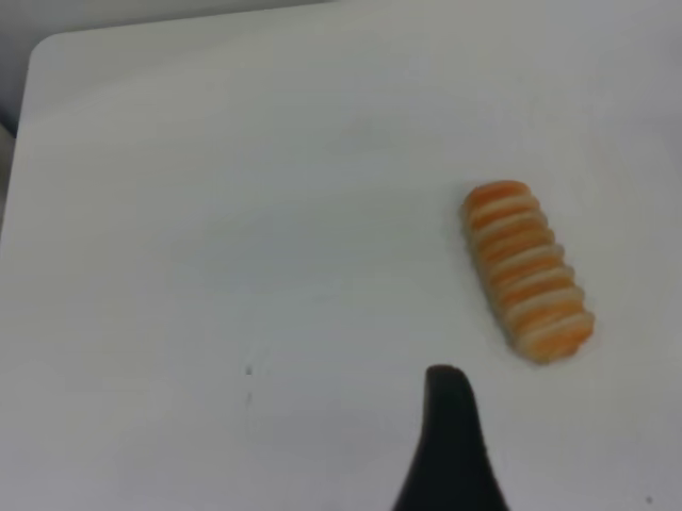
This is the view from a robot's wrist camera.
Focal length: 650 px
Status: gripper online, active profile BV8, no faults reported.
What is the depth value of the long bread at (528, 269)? about 48.4 centimetres
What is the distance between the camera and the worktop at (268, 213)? about 56.4 centimetres
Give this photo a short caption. Ridged bread-like item on white
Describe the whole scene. A pale, mostly empty surface fills most of the view, with a few small dark specks on it. An oblong golden-orange item with lighter ridges, much like a bread roll, lies on the right side. A dark, out-of-focus shape, probably part of the gripper, pokes up from the bottom edge.
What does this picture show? It shows a ridged, orange-brown item resembling a piece of bread on a white surface, with a dark, blurry object at the bottom edge.
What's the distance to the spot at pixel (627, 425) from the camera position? about 47.4 centimetres
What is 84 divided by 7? 12
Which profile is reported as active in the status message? BV8
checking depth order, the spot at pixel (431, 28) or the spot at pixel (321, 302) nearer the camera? the spot at pixel (321, 302)
